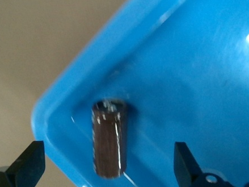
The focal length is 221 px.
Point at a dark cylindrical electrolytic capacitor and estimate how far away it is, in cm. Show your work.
Location: (108, 139)
Opposite edges: (110, 99), (110, 178)
Span in pixels = 178 - 99 = 79 px
Physical span ≈ 6.2 cm
Depth = focal length * physical span / span in pixels = 221 * 6.2 / 79 = 17.3 cm
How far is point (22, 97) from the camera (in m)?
0.218
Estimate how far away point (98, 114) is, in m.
0.161
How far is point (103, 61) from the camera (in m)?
0.157
